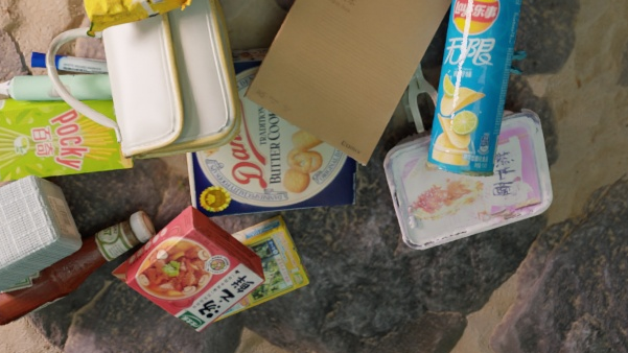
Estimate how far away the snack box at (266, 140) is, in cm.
101.6
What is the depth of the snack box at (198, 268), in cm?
104.2
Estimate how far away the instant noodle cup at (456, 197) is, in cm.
106.0
